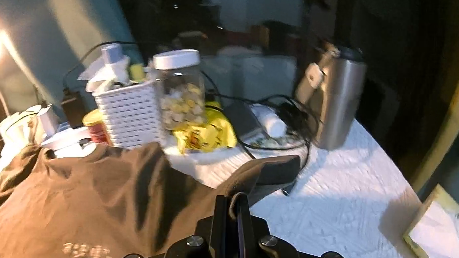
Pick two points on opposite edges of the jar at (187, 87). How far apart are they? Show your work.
True size ~ 6.4 cm
Endpoints: (160, 92), (204, 85)
Size in the image = sqrt((204 - 160)**2 + (92 - 85)**2) = 45 px
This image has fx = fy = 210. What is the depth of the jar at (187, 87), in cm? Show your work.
Distance = focal length * true size / size in the image = 210 * 6.4 / 45 = 29.9 cm
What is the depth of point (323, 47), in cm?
23.1
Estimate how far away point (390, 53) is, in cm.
37.6
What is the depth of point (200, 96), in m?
0.292
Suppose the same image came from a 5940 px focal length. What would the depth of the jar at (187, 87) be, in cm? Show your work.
Distance = focal length * true size / size in the image = 5940 * 6.4 / 45 = 844.8 cm
